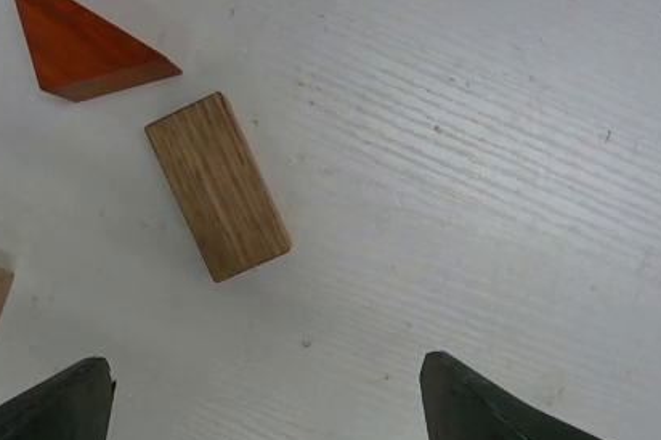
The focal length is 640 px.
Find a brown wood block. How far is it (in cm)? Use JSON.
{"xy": [84, 57], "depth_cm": 19.8}
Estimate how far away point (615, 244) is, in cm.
22.5
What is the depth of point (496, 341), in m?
0.232
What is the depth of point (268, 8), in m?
0.220
